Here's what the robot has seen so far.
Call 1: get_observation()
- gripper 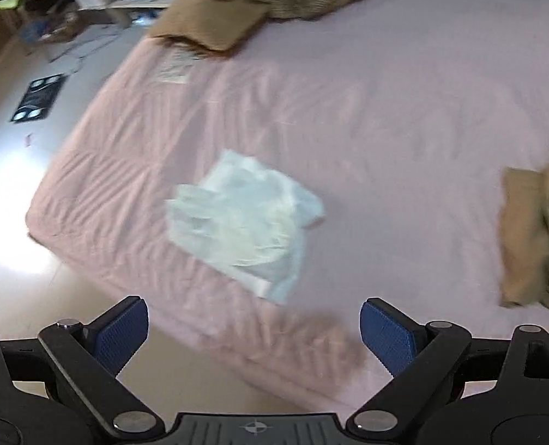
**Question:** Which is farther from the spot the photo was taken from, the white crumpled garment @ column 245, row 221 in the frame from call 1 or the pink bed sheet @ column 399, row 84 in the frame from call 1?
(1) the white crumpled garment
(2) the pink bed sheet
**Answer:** (2)

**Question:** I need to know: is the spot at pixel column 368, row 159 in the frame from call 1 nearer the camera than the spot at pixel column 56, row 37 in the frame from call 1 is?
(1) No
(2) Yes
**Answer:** (2)

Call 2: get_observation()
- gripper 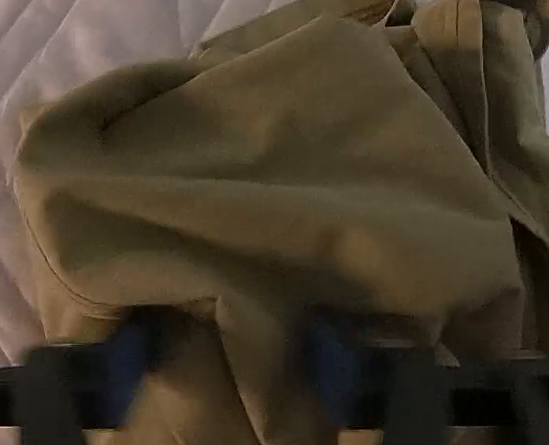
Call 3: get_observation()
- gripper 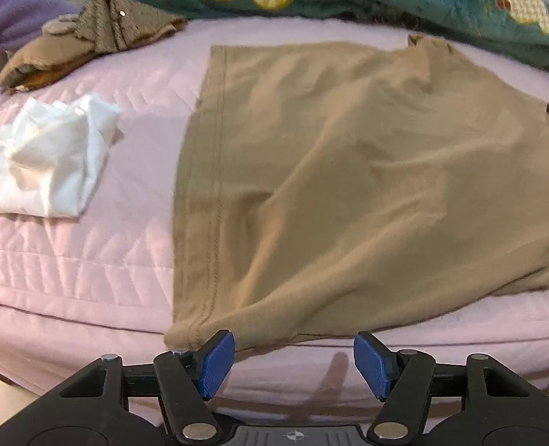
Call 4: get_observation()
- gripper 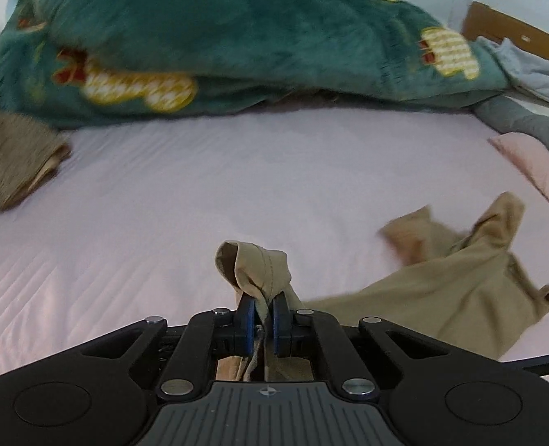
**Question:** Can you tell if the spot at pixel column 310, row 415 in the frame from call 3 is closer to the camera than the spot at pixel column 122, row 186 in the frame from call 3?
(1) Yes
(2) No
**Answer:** (1)

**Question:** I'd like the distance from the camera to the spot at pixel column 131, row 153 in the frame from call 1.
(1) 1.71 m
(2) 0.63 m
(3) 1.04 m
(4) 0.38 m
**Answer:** (2)

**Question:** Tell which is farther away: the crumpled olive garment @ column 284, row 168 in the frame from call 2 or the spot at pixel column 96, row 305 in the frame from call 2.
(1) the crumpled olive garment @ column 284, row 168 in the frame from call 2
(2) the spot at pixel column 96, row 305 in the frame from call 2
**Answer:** (1)

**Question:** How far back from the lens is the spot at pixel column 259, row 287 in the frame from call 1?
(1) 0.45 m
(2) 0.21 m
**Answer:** (1)

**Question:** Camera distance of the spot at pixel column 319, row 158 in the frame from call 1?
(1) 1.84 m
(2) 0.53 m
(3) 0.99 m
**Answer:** (2)

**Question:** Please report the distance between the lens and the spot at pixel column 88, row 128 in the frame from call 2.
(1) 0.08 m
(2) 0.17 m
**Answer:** (2)

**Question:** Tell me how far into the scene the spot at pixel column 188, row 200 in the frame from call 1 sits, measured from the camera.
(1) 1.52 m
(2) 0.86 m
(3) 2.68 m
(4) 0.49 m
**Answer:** (4)

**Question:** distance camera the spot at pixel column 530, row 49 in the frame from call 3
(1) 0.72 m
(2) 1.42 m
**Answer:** (1)

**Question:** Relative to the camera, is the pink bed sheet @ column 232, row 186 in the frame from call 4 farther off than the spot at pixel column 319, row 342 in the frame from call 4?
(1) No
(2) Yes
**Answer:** (2)

